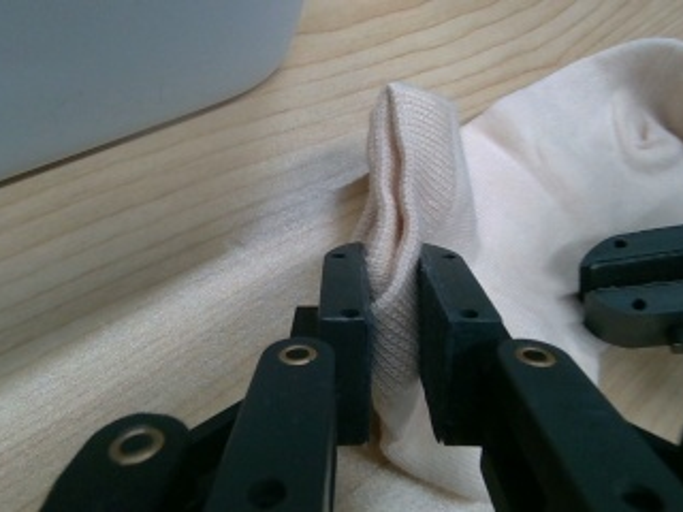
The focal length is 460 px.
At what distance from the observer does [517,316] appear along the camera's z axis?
4.32 inches

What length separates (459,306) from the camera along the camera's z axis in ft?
0.246

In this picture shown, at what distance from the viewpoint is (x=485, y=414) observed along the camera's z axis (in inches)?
2.83

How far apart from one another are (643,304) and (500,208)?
0.044 meters

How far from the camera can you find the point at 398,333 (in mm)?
91

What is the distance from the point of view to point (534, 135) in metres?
0.148

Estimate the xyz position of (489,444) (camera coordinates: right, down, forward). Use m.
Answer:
(0.023, 0.029, 0.070)

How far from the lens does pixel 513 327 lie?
0.106 m

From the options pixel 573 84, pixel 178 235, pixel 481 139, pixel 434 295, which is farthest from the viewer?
pixel 573 84

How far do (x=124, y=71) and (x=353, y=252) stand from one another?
0.064m

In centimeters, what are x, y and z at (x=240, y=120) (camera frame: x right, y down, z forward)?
(-3.0, -4.0, 13.7)

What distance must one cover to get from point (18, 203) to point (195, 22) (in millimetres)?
59

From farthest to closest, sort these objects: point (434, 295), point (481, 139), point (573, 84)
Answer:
point (573, 84), point (481, 139), point (434, 295)

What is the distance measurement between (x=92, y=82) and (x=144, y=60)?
1.2 cm

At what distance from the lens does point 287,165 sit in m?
0.134

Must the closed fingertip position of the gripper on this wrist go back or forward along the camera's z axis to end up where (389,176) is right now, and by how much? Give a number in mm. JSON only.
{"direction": "back", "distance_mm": 25}

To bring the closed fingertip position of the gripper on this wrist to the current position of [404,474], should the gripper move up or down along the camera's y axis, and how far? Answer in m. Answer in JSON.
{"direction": "down", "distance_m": 0.036}

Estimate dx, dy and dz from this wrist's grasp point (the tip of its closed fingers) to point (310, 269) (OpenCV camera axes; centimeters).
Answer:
(-1.8, -0.4, 0.8)

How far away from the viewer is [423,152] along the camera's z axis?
0.088 m

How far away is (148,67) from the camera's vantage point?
104 millimetres

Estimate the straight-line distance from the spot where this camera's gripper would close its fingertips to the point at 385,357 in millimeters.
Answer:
26

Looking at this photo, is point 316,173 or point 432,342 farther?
point 316,173

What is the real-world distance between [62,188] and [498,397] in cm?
10.9

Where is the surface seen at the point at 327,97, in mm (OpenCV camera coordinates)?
(-4, -52, 150)

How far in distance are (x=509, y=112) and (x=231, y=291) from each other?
4.22 inches

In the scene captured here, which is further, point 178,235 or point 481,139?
point 481,139

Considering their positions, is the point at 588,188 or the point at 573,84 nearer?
the point at 588,188
